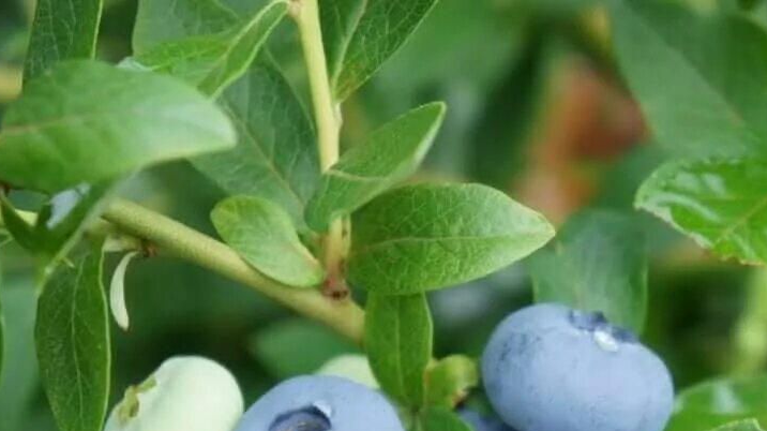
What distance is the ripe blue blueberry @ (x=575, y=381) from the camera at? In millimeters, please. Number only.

185

